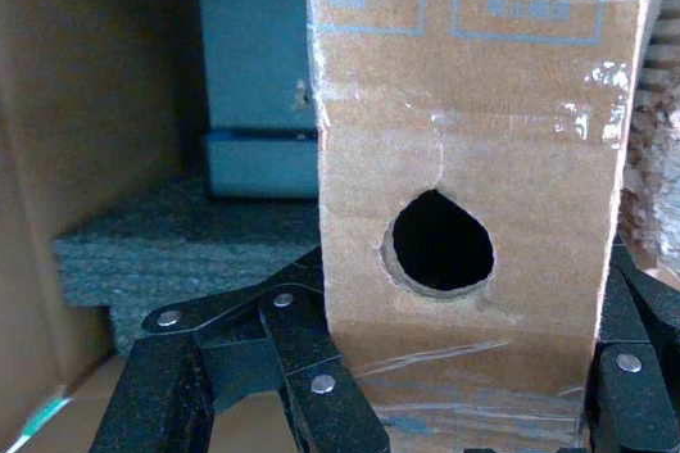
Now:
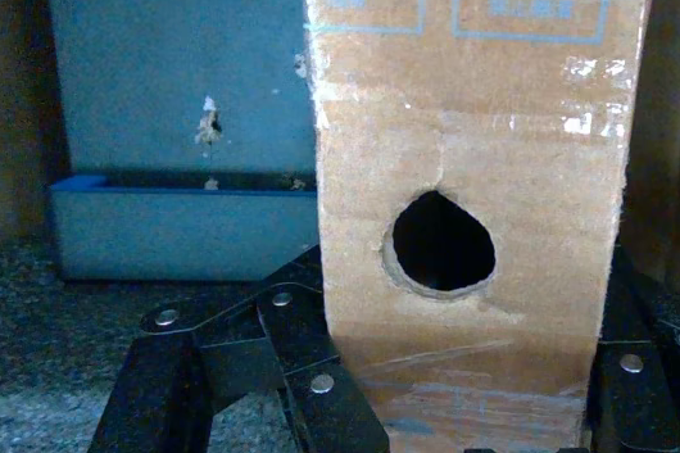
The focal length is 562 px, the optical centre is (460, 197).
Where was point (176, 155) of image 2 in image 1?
[279, 118]
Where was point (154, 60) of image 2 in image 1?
[266, 57]
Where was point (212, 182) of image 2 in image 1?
[303, 137]
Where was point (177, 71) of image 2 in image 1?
[281, 63]
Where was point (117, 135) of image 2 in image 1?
[242, 105]
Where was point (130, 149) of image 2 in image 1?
[249, 114]
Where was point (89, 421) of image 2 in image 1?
[250, 262]
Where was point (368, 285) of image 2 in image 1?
moved
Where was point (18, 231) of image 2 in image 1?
[168, 173]
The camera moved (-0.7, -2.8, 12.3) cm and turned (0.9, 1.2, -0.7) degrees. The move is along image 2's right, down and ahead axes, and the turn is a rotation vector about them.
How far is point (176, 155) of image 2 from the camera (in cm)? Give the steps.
In image 1: (279, 118)
Lens distortion: small
Without the rotation = (279, 118) rotated by (-0.9, -1.2, 0.7) degrees = (267, 124)
Shift in x = 267 − 176 = 91 px
Pixels from centre = 267 − 460 = -193 px
Depth = (focal length × move right − pixels from centre × move ahead) ÷ shift = (562 × (-0.7) − (-193) × 12.3) ÷ 91 = (-393.4 − (-2373.9)) ÷ 91 = 1980.5 ÷ 91 = 21.8 cm
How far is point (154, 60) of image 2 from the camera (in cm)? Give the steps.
In image 1: (266, 57)
Lens distortion: small
Without the rotation = (266, 57) rotated by (-0.9, -1.2, 0.7) degrees = (255, 63)
Shift in x = 255 − 154 = 101 px
Pixels from centre = 255 − 460 = -205 px
Depth = (focal length × move right − pixels from centre × move ahead) ÷ shift = (562 × (-0.7) − (-205) × 12.3) ÷ 101 = (-393.4 − (-2521.5)) ÷ 101 = 2128.1 ÷ 101 = 21.1 cm
